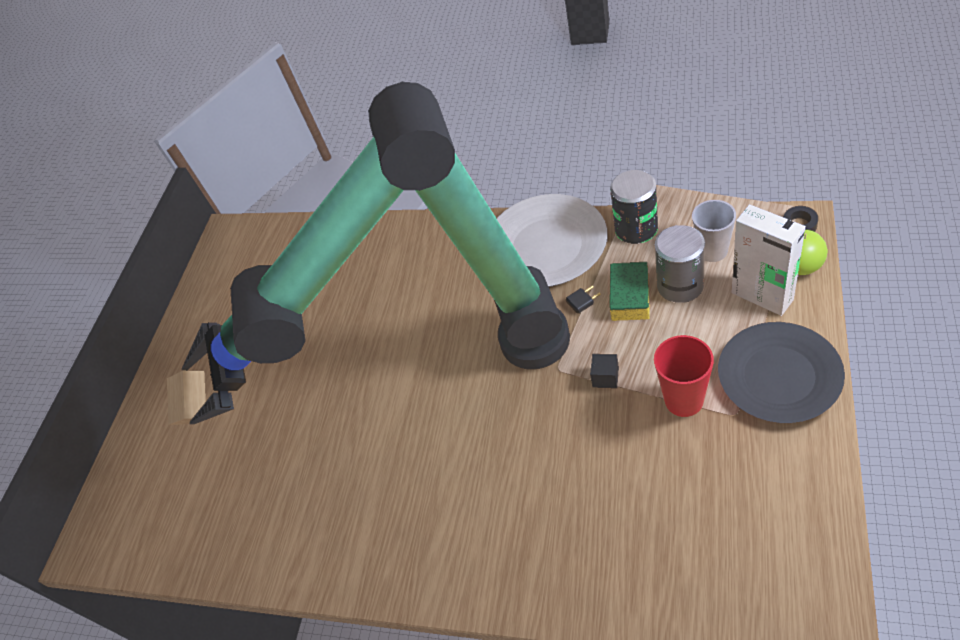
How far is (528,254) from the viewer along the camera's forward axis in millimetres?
1433

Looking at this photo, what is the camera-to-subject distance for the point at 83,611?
1.347 m

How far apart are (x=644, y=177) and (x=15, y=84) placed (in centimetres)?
378.5

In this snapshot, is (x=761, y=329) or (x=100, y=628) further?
(x=100, y=628)

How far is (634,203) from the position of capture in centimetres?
131.4

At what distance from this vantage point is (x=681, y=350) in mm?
1159

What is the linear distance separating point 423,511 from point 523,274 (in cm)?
37.3

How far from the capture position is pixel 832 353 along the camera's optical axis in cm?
118.2

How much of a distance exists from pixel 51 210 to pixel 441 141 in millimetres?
2967

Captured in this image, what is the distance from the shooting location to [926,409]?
2077mm

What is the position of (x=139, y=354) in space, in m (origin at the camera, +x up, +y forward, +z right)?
(-0.062, 1.471, -0.613)

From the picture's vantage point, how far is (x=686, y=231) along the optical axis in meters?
1.249

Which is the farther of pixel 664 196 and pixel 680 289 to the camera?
pixel 664 196

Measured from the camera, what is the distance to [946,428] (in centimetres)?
203.8

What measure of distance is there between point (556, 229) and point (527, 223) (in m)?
0.056

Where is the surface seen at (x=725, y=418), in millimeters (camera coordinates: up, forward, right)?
(-142, 1177, 353)

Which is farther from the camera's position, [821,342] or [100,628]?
[100,628]
